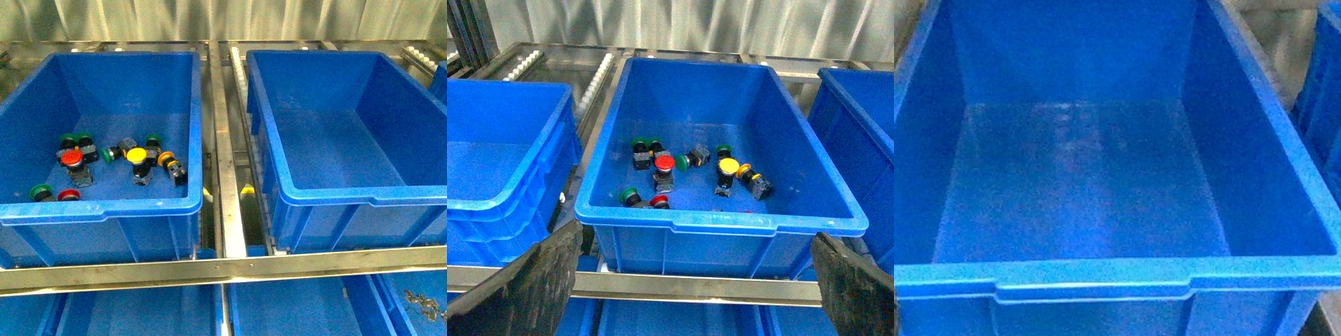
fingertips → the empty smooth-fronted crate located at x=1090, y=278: 9.5 in.
